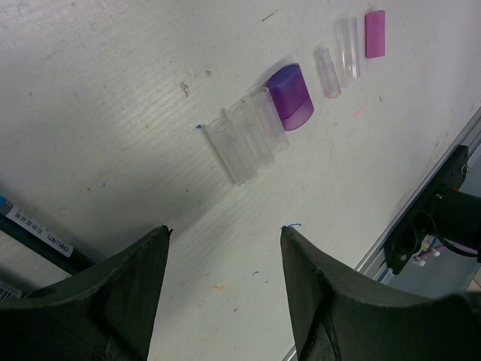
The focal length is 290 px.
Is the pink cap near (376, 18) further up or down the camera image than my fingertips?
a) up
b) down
a
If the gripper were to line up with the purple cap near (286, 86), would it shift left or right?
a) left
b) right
b
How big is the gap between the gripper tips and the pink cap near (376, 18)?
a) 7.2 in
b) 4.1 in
a
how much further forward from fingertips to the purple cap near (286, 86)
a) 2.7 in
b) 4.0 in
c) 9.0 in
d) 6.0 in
a
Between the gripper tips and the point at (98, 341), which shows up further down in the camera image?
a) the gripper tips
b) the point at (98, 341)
b
